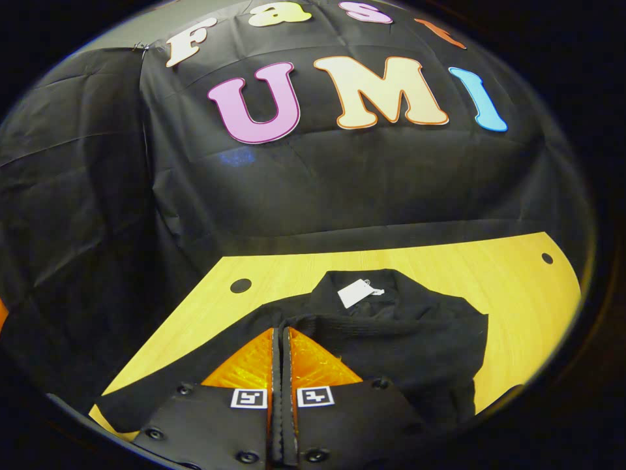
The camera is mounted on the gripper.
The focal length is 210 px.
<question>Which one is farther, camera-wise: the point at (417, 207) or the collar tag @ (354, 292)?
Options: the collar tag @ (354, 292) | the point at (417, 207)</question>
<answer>the point at (417, 207)</answer>
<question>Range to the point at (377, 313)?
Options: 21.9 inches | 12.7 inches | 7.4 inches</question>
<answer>12.7 inches</answer>
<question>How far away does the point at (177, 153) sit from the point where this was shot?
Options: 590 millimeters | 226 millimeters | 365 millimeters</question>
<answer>590 millimeters</answer>
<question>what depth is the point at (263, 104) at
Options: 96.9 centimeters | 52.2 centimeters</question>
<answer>52.2 centimeters</answer>
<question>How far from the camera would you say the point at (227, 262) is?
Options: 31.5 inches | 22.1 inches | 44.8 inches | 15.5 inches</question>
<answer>22.1 inches</answer>
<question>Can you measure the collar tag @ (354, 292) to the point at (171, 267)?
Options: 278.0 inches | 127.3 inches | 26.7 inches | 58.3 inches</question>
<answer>26.7 inches</answer>
